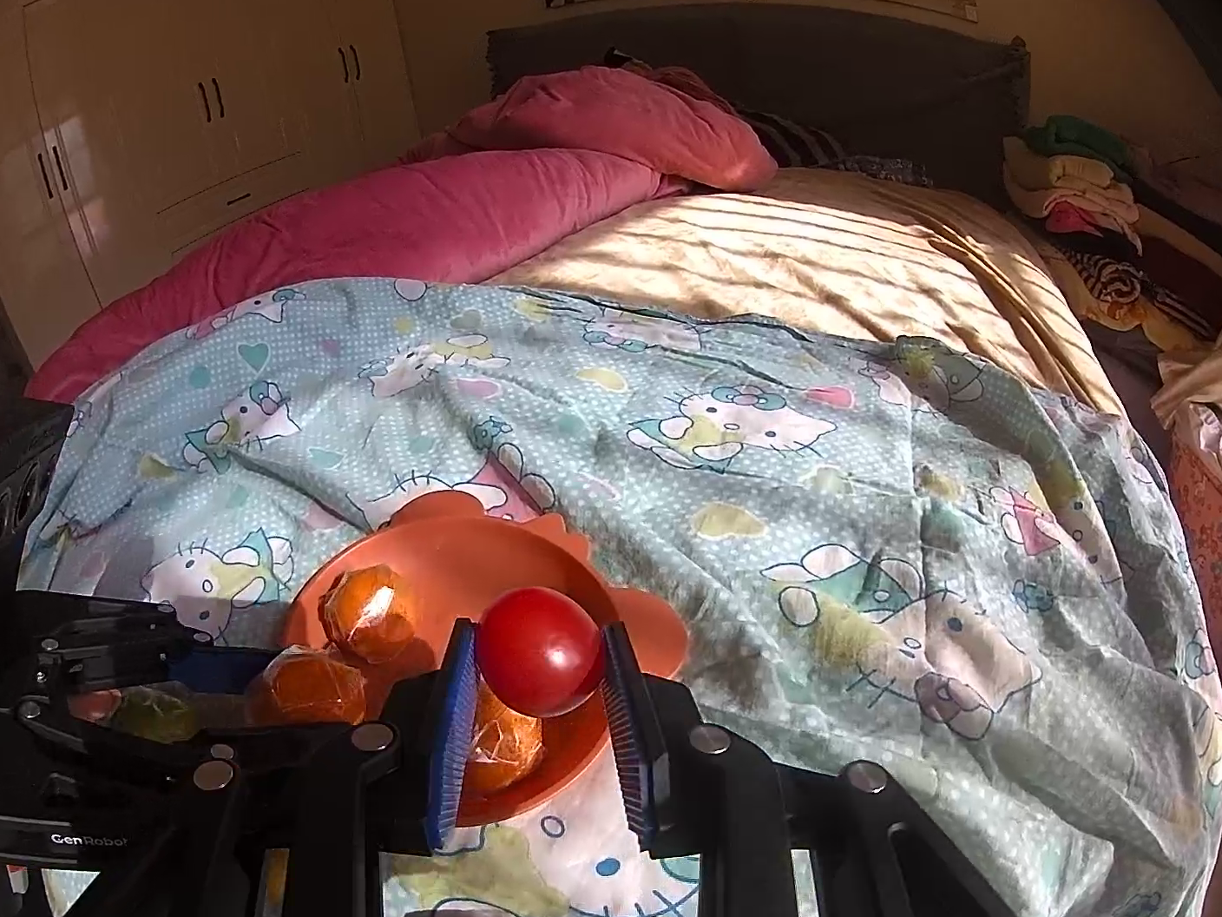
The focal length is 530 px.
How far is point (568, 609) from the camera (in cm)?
11.4
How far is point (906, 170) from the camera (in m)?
1.067
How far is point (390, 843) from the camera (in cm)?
6.7
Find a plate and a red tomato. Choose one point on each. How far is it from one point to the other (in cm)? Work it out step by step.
Plate: at (459, 555), depth ~ 25.2 cm
Red tomato: at (542, 663), depth ~ 10.6 cm
Difference in the image plane ~ 4.0 cm
Depth difference = 25.2 - 10.6 = 14.6 cm
Straight-line distance = sqrt(difference in the image plane**2 + depth difference**2) = sqrt(4.0**2 + 14.6**2) = 15.1 cm
